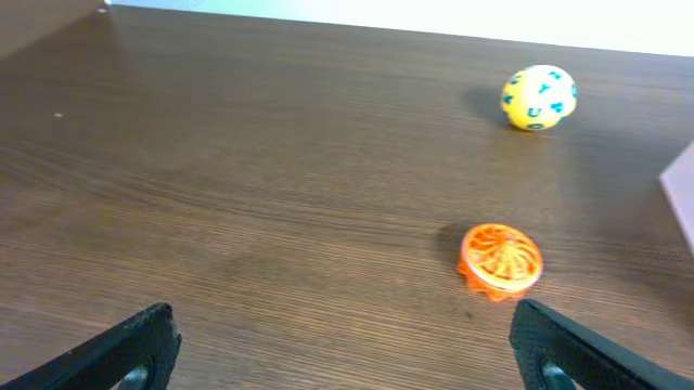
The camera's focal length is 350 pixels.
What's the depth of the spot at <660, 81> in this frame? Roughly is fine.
Approx. 46 centimeters
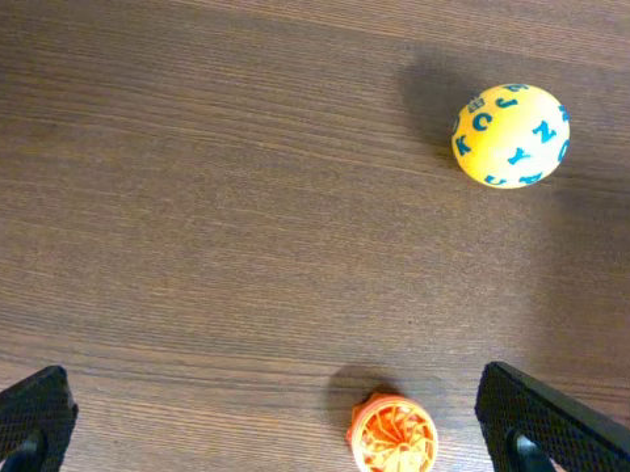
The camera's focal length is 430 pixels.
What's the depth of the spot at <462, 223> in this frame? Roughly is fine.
Approx. 31 centimeters
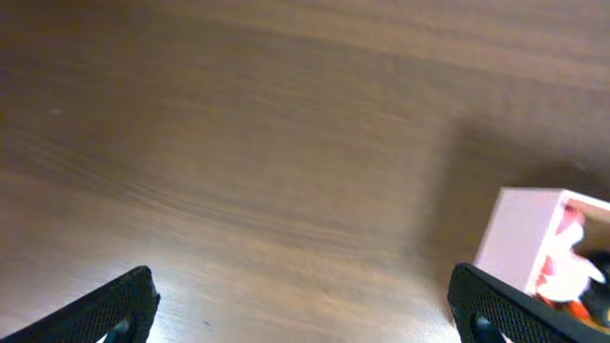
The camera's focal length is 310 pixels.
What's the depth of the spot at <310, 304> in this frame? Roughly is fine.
Approx. 40 centimeters
